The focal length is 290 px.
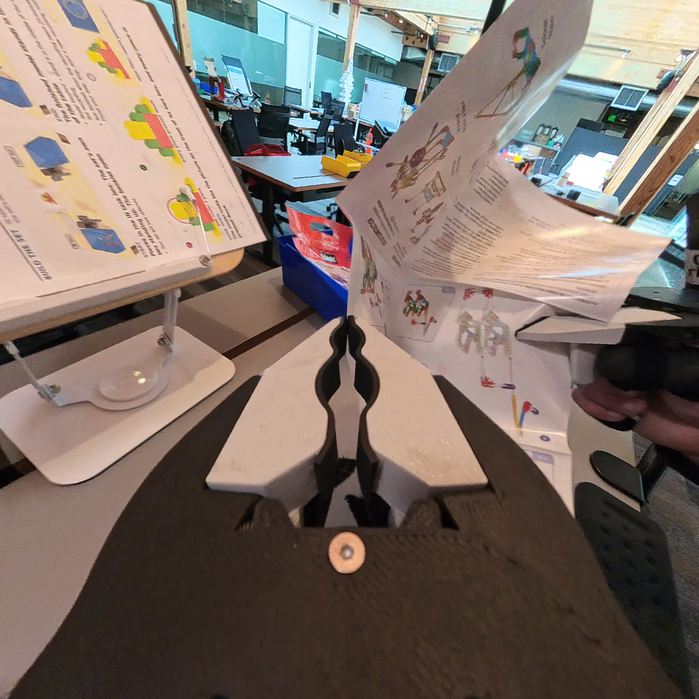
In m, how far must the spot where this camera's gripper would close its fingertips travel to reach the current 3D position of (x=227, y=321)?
0.431

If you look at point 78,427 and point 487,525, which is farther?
point 78,427

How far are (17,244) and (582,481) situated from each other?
67.4 cm

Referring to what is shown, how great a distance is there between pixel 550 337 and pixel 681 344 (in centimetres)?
9.4

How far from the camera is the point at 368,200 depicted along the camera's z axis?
0.591 ft

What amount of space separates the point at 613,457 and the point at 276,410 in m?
0.580

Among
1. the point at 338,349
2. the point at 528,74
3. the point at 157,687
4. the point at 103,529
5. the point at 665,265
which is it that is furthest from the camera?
the point at 665,265

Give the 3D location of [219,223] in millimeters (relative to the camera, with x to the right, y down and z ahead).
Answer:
(-159, -154, 359)

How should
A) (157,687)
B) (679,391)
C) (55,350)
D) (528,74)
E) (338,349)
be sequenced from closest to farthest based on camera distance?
(157,687) → (338,349) → (528,74) → (679,391) → (55,350)

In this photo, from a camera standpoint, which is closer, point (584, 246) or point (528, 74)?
point (528, 74)

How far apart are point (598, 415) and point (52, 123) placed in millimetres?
553

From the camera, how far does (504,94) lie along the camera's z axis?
148 millimetres

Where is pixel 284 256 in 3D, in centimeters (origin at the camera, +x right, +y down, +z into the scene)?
(-13.3, -19.0, 59.6)

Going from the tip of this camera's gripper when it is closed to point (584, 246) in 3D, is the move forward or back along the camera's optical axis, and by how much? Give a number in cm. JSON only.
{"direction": "forward", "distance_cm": 7.1}

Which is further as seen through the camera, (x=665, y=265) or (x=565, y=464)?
(x=665, y=265)

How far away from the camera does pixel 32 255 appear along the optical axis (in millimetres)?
238

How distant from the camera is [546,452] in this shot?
22.1 cm

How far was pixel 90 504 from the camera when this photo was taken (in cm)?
28.6

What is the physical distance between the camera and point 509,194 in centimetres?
22.7

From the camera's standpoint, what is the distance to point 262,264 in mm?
2678

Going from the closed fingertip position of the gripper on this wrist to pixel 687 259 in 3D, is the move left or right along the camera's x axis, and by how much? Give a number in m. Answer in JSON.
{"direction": "right", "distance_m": 0.273}

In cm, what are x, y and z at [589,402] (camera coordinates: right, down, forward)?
(21.7, 4.7, 26.5)

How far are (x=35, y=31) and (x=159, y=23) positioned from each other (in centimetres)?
13.6

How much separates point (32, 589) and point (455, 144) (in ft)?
1.470

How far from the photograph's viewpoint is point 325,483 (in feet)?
0.246

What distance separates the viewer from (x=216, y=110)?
387.1cm

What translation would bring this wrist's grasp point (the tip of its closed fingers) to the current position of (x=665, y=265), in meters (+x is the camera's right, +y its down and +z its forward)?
(2.261, -0.583, 1.948)
